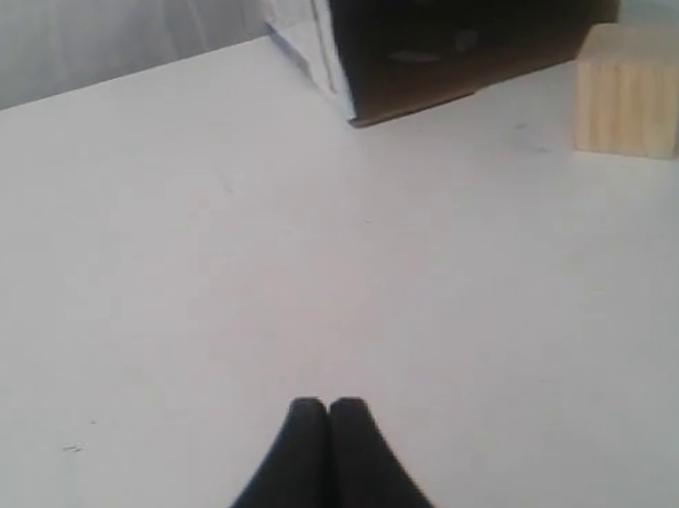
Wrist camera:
**From the hand camera, give the box at <307, 22>'s vertical offset from the gripper centerline. Answer in mm.**
64 millimetres up

**Estimate how far the box at <307, 22> sits to the left or right of the gripper tips. Answer in mm.**
9 millimetres left

**Robot, how far forward along the gripper's axis is the box at <307, 22> from your fingertips? Answer in mm.**
approx. 435 millimetres

